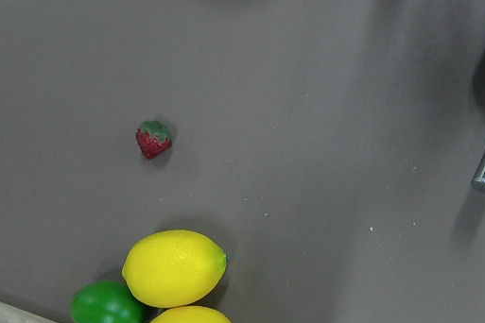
breadth of the strawberry: 1.2 in.
the strawberry camera depth: 16.0 in.
